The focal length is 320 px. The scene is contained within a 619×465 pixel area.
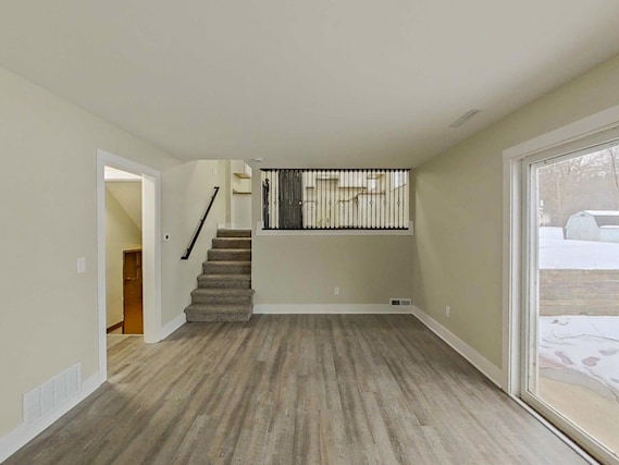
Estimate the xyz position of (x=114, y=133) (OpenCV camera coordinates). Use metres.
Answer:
(-1.84, -0.93, 3.02)

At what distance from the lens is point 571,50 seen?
5.55ft

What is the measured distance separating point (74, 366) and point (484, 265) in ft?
12.1

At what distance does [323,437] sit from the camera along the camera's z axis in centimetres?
213

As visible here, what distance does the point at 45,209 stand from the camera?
2248mm

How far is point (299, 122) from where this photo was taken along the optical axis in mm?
2870

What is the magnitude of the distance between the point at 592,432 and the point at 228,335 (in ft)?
11.8

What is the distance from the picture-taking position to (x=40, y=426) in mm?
2203

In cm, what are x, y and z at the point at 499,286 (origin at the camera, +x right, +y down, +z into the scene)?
(169, 48, 283)

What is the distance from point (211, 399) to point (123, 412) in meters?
0.64

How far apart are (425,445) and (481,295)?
1632 millimetres

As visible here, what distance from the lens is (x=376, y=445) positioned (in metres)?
2.05

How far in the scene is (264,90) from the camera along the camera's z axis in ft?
7.20

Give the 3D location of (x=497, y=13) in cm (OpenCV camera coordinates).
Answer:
(83, -97, 141)

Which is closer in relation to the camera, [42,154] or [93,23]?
[93,23]

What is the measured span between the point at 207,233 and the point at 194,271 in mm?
868

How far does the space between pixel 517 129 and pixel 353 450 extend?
8.79ft

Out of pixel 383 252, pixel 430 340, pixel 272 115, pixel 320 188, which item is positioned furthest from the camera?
pixel 320 188

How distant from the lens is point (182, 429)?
2217 mm

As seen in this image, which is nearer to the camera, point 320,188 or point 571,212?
point 571,212

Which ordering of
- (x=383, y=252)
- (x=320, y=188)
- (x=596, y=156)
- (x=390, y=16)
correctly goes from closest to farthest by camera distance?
(x=390, y=16)
(x=596, y=156)
(x=383, y=252)
(x=320, y=188)

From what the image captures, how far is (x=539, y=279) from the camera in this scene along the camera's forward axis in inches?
99.5

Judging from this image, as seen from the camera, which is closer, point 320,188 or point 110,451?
point 110,451
